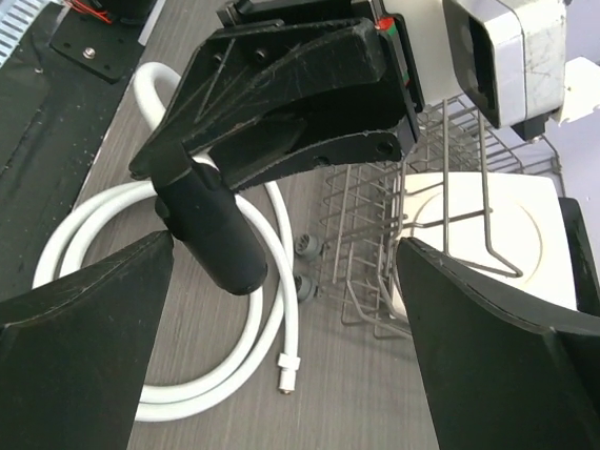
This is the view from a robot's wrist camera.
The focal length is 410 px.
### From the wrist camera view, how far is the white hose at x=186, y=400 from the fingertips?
28.0 centimetres from the fingertips.

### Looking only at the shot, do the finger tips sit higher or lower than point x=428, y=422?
In the shot, the finger tips appear higher than point x=428, y=422.

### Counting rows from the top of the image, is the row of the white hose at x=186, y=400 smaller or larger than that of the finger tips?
The row number is larger for the white hose at x=186, y=400.

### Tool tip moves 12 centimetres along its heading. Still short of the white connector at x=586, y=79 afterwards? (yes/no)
no

